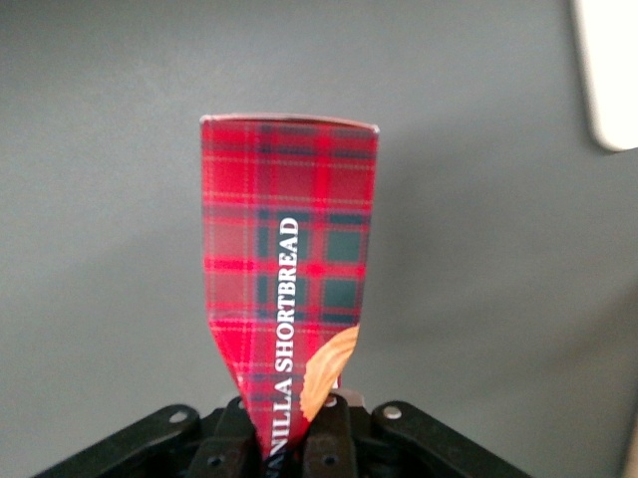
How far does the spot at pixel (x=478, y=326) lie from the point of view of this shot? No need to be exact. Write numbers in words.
forty-four centimetres
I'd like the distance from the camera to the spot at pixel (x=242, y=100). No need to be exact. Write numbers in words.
thirty-six centimetres
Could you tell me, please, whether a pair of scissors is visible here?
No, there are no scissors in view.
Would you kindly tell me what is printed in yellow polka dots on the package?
The package has a tartan pattern, not polka dots.
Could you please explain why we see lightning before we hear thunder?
Light travels much faster than sound, so the flash reaches us first.
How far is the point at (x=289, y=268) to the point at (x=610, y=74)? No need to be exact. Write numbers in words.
forty-four centimetres
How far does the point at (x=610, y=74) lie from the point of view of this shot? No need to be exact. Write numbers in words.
thirty-seven centimetres
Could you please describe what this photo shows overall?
A red tartan package of shortbread is held by a black gripper at the bottom of the view. Behind it is a plain grey surface. A pale object with a rounded corner is partly visible at the top right.
